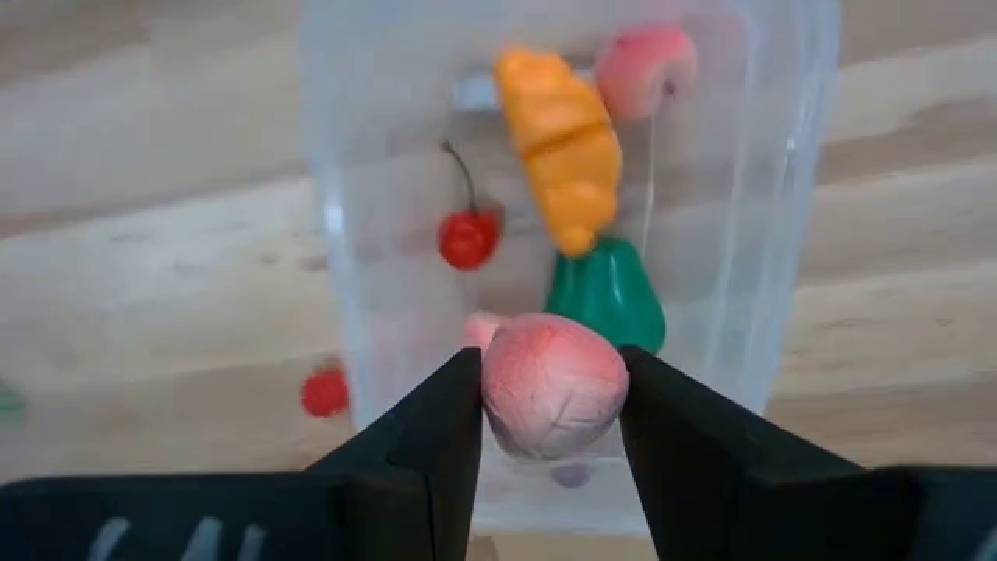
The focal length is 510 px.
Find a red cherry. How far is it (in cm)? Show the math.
Position in the image: (469, 228)
Opposite edges: (438, 240), (497, 240)
Apparent span = 497 - 438 = 59 px
Real span ≈ 2.4 cm
Distance from the camera = focal length * real span / apparent span = 510 * 2.4 / 59 = 20.7 cm
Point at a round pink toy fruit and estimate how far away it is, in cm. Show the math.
Position in the image: (645, 64)
Opposite edges: (627, 31), (664, 105)
Apparent span = sqrt((664 - 627)^2 + (105 - 31)^2) = 83 px
Real span ≈ 2.7 cm
Distance from the camera = focal length * real span / apparent span = 510 * 2.7 / 83 = 16.6 cm
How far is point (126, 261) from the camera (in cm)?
24.9
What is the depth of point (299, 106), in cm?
21.0
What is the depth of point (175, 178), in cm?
22.9
